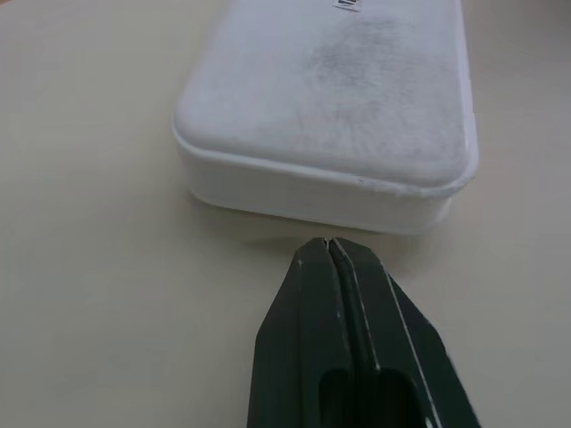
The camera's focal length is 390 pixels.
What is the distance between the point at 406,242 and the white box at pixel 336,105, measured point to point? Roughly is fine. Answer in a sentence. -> The point at 406,242 and the white box at pixel 336,105 sit about 43 millimeters from each other.
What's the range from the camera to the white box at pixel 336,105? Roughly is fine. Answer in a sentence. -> Seen from the camera, the white box at pixel 336,105 lies at a depth of 92 millimeters.
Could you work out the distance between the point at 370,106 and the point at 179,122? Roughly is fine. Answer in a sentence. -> Between the point at 370,106 and the point at 179,122, the distance is 45 millimeters.
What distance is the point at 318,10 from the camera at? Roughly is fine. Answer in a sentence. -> Seen from the camera, the point at 318,10 lies at a depth of 112 millimeters.
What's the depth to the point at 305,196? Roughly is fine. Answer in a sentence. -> The picture puts the point at 305,196 at a depth of 93 millimeters.
